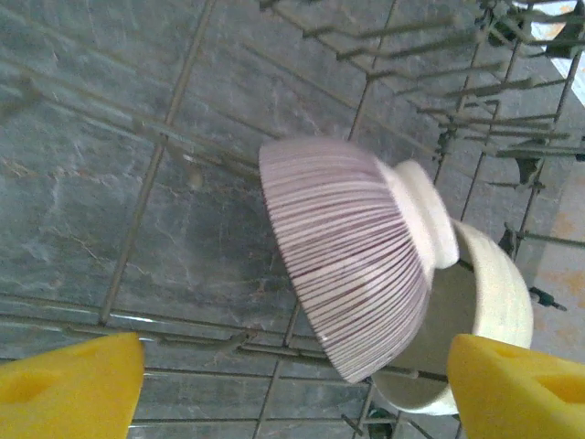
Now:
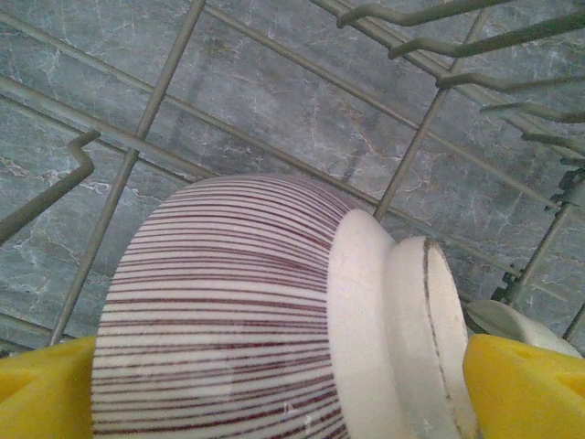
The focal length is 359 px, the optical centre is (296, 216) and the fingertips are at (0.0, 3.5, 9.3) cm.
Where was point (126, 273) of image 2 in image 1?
[277, 191]
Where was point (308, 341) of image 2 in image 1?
[390, 206]
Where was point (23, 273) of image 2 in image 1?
[35, 272]
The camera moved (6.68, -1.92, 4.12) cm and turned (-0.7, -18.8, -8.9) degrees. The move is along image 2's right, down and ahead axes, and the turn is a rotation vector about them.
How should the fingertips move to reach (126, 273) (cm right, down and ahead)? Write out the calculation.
In image 1: (277, 191)
Lens distortion: small
With the camera's turn undone = (277, 191) rotated by (0.7, 18.8, 8.9) degrees = (402, 192)
Shift in x = 402 - 126 = 276 px
Pixels from centre = 402 - 296 = 106 px
Depth = (focal length * move right - pixels from centre * move ahead) / shift = (359 * 6.68 - 106 * 4.12) / 276 = (2398.12 - 436.72) / 276 = 1961.4 / 276 = 7.1 cm
Right of the camera = (x - centre x) * depth / focal length = (126 - 296) * 7.1 / 359 = -3.4 cm
Down from the camera = (y - centre y) * depth / focal length = (273 - 216) * 7.1 / 359 = 1.1 cm
Offset = (right, down, depth) - fingertips = (-3.4, 1.1, 7.1) - (0.0, 3.5, 9.3) = (-3.4, -2.4, -2.2) cm
Is that point where the fingertips would close? no
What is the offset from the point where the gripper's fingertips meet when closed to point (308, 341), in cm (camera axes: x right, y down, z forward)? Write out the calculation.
In image 1: (390, 206)
Lens distortion: small
With the camera's turn undone = (390, 206) rotated by (0.7, 18.8, 8.9) degrees = (534, 227)
Shift in x = 534 - 308 = 226 px
Pixels from centre = 534 - 296 = 238 px
Depth = (focal length * move right - pixels from centre * move ahead) / shift = (359 * 6.68 - 238 * 4.12) / 226 = (2398.12 - 980.56) / 226 = 1417.56 / 226 = 6.3 cm
Right of the camera = (x - centre x) * depth / focal length = (308 - 296) * 6.3 / 359 = 0.2 cm
Down from the camera = (y - centre y) * depth / focal length = (341 - 216) * 6.3 / 359 = 2.2 cm
Offset = (right, down, depth) - fingertips = (0.2, 2.2, 6.3) - (0.0, 3.5, 9.3) = (0.2, -1.3, -3.0) cm
Is that point where the fingertips would close? no
